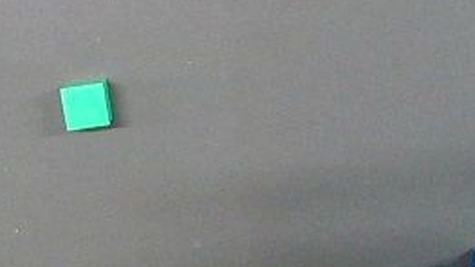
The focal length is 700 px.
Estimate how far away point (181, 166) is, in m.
0.608
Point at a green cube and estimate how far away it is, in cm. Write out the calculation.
Position in the image: (85, 101)
Opposite edges: (64, 109), (110, 103)
Span in pixels = √((110 − 64)² + (109 − 103)²) = 46 px
Actual span ≈ 3.8 cm
Depth = focal length × actual span ÷ span in pixels = 700 × 3.8 ÷ 46 = 57.8 cm
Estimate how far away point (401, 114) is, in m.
0.601
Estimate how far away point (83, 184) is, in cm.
61.0
